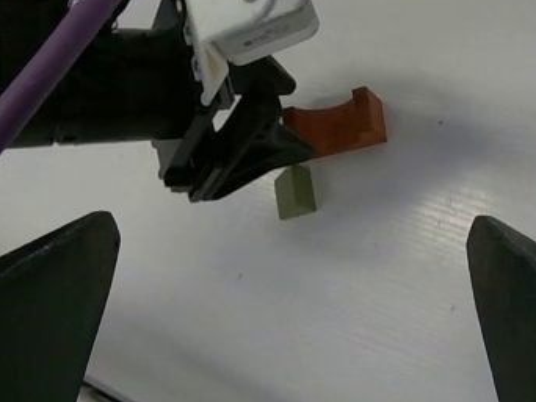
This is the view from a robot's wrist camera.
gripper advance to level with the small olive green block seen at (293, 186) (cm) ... 15.7
